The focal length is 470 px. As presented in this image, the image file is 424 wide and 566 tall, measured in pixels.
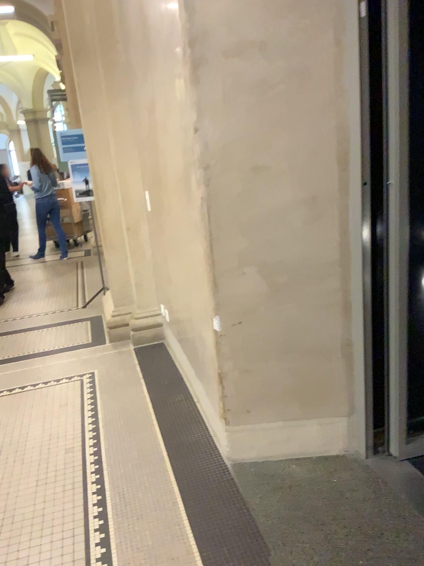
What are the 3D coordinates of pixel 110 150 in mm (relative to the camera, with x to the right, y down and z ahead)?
(-790, -1009, 3629)

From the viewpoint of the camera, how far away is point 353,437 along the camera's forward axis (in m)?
2.28

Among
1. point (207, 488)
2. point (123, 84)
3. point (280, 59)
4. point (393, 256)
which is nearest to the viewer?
point (280, 59)

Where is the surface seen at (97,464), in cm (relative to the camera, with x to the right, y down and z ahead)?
(-58, 92, 238)

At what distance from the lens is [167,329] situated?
11.6 ft

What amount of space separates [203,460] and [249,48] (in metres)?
1.86

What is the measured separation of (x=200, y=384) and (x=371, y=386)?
0.90 metres

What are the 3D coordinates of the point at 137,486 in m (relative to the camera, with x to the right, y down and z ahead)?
(-0.35, 0.95, 2.19)

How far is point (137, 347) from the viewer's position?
12.6 feet

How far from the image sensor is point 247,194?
1.97 meters

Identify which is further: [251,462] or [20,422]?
[20,422]

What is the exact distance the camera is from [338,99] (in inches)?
73.9

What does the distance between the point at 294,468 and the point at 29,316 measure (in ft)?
11.9

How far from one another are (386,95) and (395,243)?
577 mm

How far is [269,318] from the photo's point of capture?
212 centimetres

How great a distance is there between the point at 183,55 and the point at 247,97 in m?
0.30

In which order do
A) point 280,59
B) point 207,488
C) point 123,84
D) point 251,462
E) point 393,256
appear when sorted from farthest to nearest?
point 123,84 → point 251,462 → point 207,488 → point 393,256 → point 280,59

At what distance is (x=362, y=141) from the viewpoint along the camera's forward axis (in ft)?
6.18

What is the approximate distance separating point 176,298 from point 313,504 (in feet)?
4.58

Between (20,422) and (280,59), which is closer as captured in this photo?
(280,59)

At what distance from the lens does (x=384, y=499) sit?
6.46ft

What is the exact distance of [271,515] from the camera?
6.34 feet

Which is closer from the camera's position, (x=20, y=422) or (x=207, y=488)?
(x=207, y=488)
